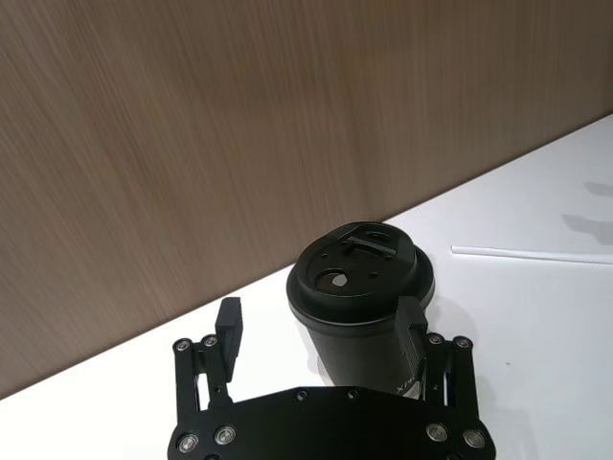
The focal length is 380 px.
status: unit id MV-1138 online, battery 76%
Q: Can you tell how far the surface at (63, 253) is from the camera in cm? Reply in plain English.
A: Looks like 31.9 cm.
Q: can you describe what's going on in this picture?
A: a black two-fingered gripper is reaching toward a dark takeaway-style cup on a white surface. a thin white stick, maybe a straw, lies off to the right, and a brown wood-grain panel runs along the back.
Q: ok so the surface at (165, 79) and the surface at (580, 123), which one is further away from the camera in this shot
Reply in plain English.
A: It would be the surface at (580, 123).
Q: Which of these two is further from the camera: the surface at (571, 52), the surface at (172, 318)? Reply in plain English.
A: I think the surface at (571, 52).
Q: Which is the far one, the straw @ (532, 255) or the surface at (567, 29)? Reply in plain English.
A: It would be the surface at (567, 29).
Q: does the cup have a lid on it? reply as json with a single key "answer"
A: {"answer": "yes"}
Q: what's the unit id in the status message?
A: the unit id is MV-1138.
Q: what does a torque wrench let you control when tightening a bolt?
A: how much torque you apply
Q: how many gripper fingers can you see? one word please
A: two
